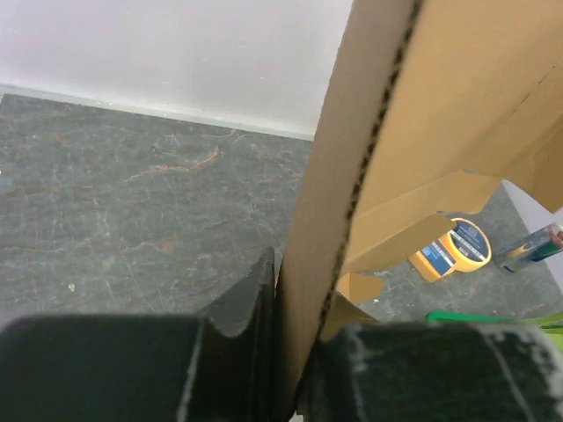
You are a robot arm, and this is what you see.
1. Which is closer: the spot at (x=272, y=120), the spot at (x=162, y=298)?
the spot at (x=162, y=298)
2. depth from camera for the spot at (x=127, y=200)
about 52.4 cm
3. How far is the spot at (x=524, y=272) from the spot at (x=272, y=120)?
about 64.6 cm
4. How far is it from the spot at (x=469, y=236) over to the spot at (x=127, y=200)?
about 63.6 cm
5. depth of the spot at (x=289, y=72)
about 62.9 cm
6. I'd like the distance from the camera to the spot at (x=79, y=177).
about 51.7 cm
7. is the camera less than 44 cm away from the spot at (x=469, y=236)
Return a boolean.
false
8. How much distance separates the camera from the spot at (x=524, y=272)?
about 75.6 cm
